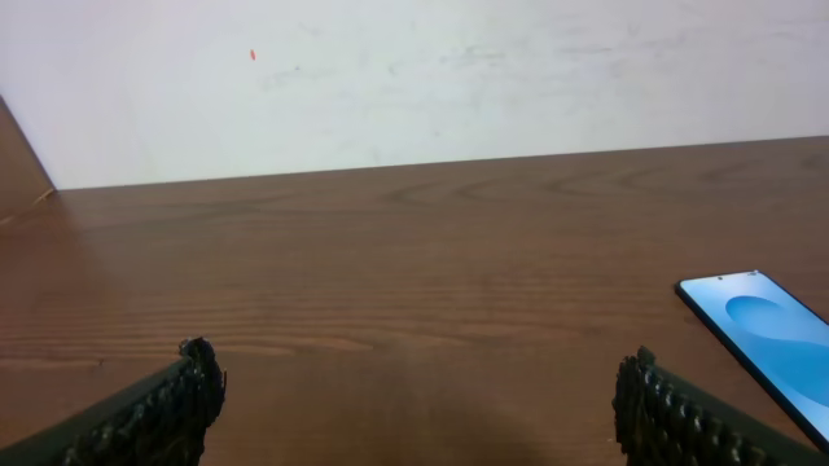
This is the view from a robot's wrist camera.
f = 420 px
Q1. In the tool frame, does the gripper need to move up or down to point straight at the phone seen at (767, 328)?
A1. down

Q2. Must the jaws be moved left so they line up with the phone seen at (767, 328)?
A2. no

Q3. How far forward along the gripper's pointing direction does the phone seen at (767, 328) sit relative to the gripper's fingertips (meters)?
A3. 0.172m

